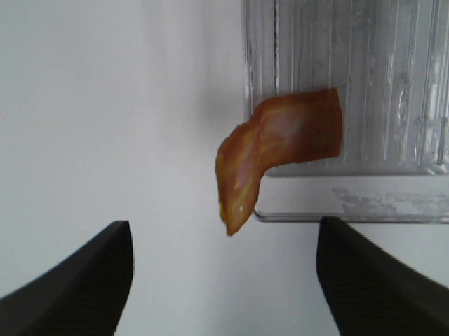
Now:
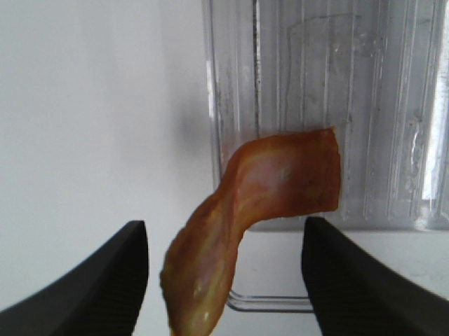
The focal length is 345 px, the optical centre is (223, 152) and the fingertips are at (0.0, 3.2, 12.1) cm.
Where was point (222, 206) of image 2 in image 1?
[252, 134]
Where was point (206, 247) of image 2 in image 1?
[242, 157]
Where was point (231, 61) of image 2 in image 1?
[257, 34]
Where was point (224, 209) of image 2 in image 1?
[253, 138]
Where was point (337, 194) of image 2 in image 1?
[339, 143]
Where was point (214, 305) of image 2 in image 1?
[246, 203]
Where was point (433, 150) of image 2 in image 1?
[415, 106]
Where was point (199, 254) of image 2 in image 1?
[238, 159]
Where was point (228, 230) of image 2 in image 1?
[255, 156]
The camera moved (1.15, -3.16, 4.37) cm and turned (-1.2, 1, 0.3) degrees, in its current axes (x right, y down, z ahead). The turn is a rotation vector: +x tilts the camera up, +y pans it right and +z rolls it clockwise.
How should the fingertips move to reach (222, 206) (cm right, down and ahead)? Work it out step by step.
Same point in image 1: (252, 134)
Lens distortion: small
Corrected for the turn = (252, 134) rotated by (1.2, -1, -0.3) degrees = (246, 127)
Disparity in y = 127 - 206 = -79 px
Pixels from centre = 127 - 152 = -25 px
Depth = (focal length × move down - pixels from centre × move ahead) / disparity = (345 × (-3.16) - (-25) × 4.37) / (-79) = (-1090.2 - (-109.25)) / (-79) = -980.95 / (-79) = 12.4 cm
Right of the camera = (x - centre x) × depth / focal length = (222 - 223) × 12.4 / 345 = 0.0 cm
Down from the camera = (y - centre y) × depth / focal length = (206 - 152) × 12.4 / 345 = 1.9 cm
Offset = (right, down, depth) - fingertips = (0.0, 1.9, 12.4) - (0.0, 3.2, 12.1) = (0.0, -1.3, 0.3) cm
Between the fingers? maybe
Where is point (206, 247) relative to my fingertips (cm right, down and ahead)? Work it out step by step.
Same point in image 1: (242, 157)
Lens distortion: small
Corrected for the turn = (242, 157) rotated by (1.2, -1, -0.3) degrees = (236, 150)
Disparity in y = 150 - 247 = -97 px
Pixels from centre = 150 - 152 = -2 px
Depth = (focal length × move down - pixels from centre × move ahead) / disparity = (345 × (-3.16) - (-2) × 4.37) / (-97) = (-1090.2 - (-8.74)) / (-97) = -1081.46 / (-97) = 11.1 cm
Right of the camera = (x - centre x) × depth / focal length = (206 - 223) × 11.1 / 345 = -0.5 cm
Down from the camera = (y - centre y) × depth / focal length = (247 - 152) × 11.1 / 345 = 3.1 cm
Offset = (right, down, depth) - fingertips = (-0.5, 3.1, 11.1) - (0.0, 3.2, 12.1) = (-0.5, -0.1, -1.0) cm
Between the fingers? yes
